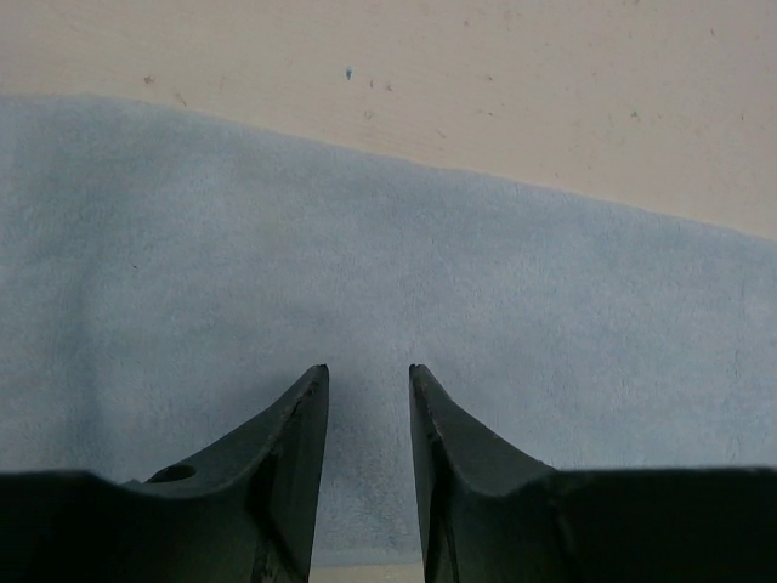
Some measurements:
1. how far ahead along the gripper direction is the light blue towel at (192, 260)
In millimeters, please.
Approximately 45 mm
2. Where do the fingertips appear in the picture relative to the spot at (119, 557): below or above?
Above
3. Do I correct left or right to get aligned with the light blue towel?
Left
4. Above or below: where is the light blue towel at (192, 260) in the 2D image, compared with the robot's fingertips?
Above
